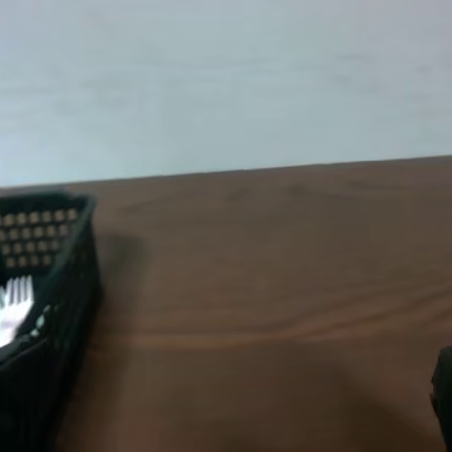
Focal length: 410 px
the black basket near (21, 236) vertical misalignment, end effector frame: 10.3 centimeters down
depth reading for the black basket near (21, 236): 39.3 centimeters
